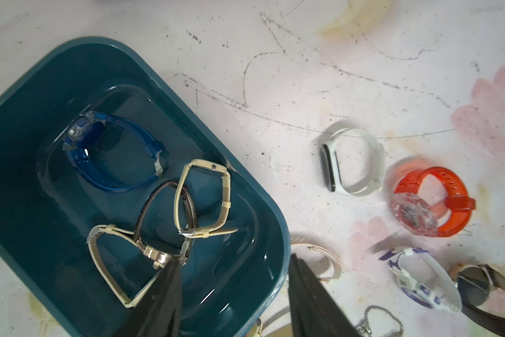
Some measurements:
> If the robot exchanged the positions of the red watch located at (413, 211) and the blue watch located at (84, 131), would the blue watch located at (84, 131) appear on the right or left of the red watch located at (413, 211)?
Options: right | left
right
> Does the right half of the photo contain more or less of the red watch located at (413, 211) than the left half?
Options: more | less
more
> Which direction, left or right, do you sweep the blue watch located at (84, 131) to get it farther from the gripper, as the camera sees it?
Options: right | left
left
